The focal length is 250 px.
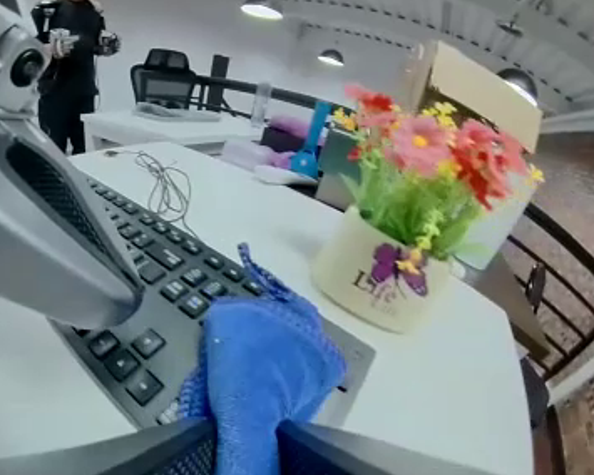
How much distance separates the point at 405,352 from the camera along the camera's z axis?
0.204 m

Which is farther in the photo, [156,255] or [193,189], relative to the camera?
[193,189]

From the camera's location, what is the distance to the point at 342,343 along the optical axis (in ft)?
0.499

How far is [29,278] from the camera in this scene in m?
0.052

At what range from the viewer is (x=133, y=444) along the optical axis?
51 millimetres

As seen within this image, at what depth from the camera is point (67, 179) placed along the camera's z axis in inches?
3.41

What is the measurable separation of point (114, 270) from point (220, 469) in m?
0.087

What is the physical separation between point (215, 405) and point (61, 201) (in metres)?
0.112

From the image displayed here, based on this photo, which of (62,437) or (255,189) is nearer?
(62,437)

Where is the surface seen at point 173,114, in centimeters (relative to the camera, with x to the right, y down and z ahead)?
(-46.1, -50.6, 91.4)

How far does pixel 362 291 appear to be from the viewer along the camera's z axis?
21.3cm

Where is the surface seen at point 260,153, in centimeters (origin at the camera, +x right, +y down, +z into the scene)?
(-6.9, -17.0, 50.7)

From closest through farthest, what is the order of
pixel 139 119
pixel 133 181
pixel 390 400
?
pixel 390 400 < pixel 133 181 < pixel 139 119

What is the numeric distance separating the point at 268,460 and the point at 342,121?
0.280 meters

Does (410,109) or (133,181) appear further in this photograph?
(410,109)

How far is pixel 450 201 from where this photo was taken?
0.166 m

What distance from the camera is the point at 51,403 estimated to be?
76 millimetres

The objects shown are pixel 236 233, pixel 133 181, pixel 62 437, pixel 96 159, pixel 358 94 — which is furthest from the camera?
pixel 96 159

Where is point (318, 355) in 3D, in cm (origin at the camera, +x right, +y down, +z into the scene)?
(1.2, 5.7, 11.5)

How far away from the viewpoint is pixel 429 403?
16.1 cm

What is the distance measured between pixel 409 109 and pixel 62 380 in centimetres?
89.9

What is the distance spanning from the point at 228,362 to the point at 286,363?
0.087ft

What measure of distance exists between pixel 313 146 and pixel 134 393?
22.69 inches
